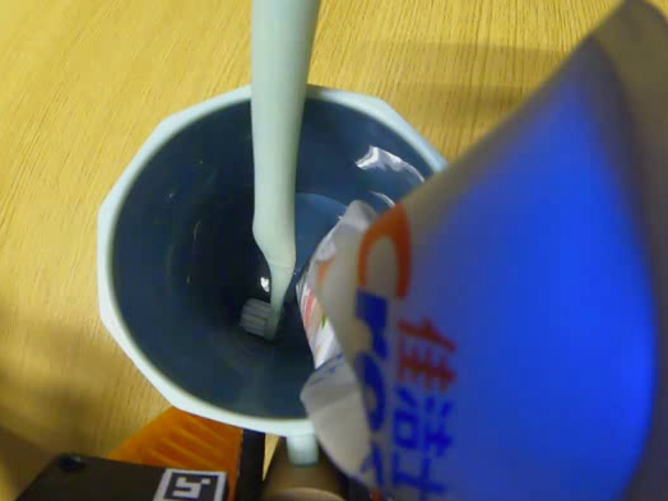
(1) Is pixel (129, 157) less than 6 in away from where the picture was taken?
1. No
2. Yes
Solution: 1
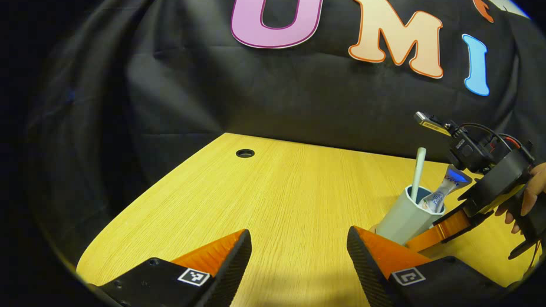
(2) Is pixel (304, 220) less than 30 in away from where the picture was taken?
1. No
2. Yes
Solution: 2
